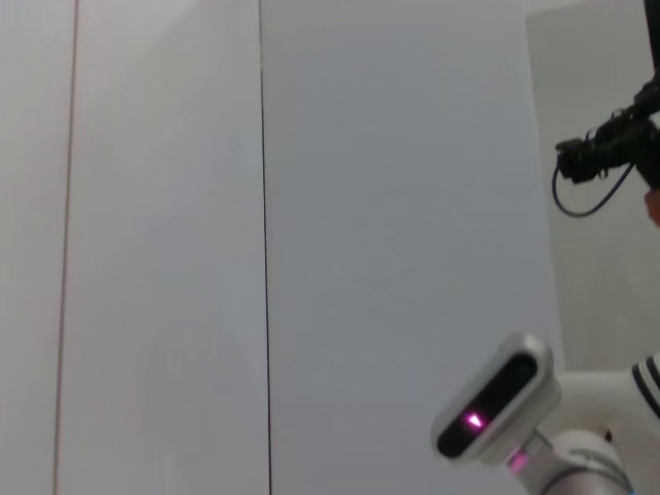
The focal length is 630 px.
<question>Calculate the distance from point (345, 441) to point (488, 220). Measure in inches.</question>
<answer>13.0</answer>
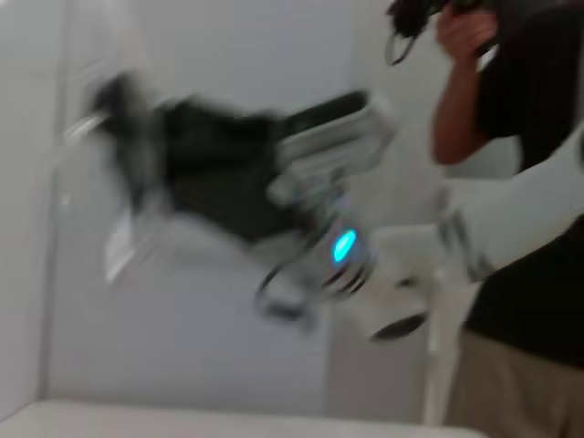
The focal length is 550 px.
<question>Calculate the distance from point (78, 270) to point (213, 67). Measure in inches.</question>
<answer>12.2</answer>
